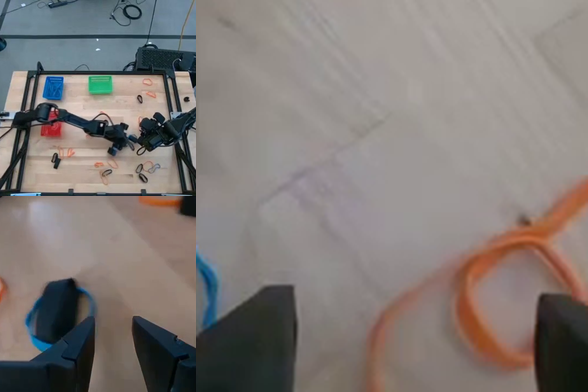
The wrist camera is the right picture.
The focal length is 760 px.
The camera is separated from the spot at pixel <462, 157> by 21.1 cm.
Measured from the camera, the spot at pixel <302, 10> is 21.0 cm away.
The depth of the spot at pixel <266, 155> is 20.0 cm.
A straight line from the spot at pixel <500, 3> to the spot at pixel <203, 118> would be 9.2 cm long.
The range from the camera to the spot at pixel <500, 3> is 22.2 cm.
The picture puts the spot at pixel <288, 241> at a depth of 19.7 cm.
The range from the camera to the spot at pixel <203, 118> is 19.9 cm.
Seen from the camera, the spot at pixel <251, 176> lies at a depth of 19.8 cm.
